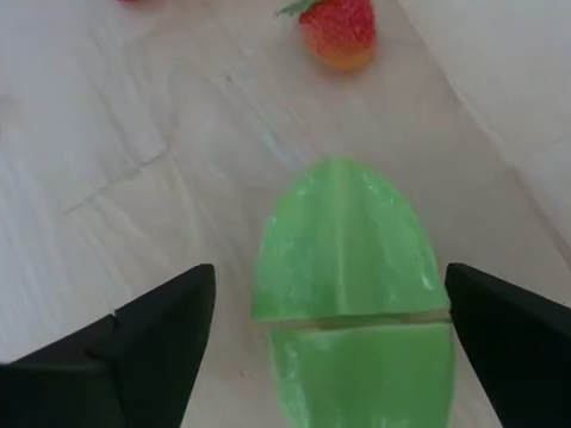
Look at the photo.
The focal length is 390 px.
Before grasping the red strawberry at pixel (336, 20), what lateral and vertical alignment move is needed?
1) 0.1 centimetres to the right and 7.2 centimetres up 2) 0.1 centimetres to the right and 7.2 centimetres down
1
